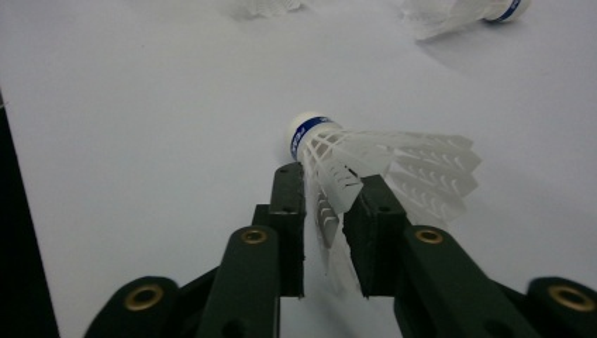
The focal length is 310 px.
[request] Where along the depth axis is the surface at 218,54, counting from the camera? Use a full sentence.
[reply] In camera coordinates, the surface at 218,54 has a depth of 210 mm.
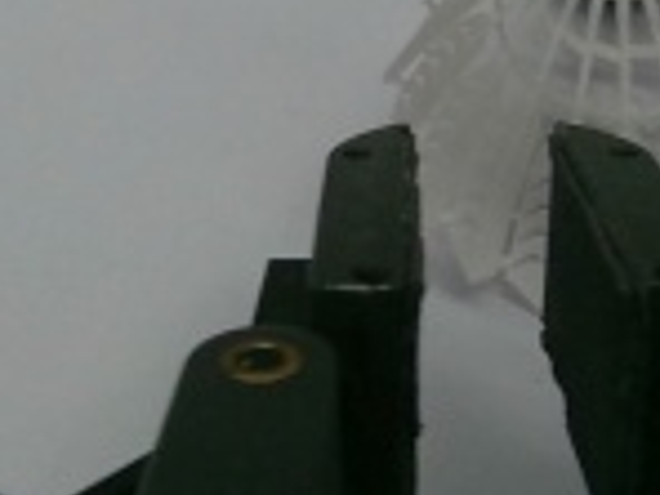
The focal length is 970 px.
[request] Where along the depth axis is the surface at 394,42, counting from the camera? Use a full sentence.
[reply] In camera coordinates, the surface at 394,42 has a depth of 160 mm.
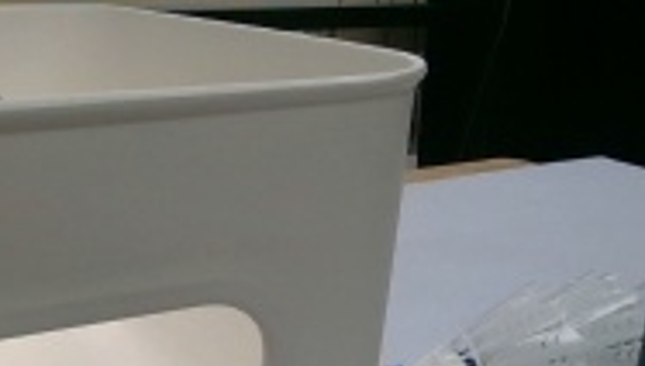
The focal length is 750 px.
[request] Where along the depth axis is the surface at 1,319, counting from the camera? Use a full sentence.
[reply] In camera coordinates, the surface at 1,319 has a depth of 107 mm.
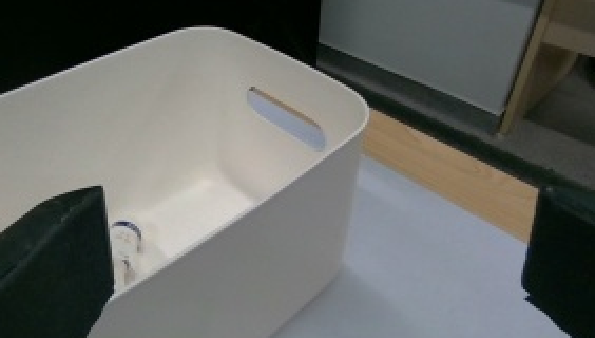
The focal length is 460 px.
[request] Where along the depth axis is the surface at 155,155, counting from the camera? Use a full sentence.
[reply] In camera coordinates, the surface at 155,155 has a depth of 378 mm.
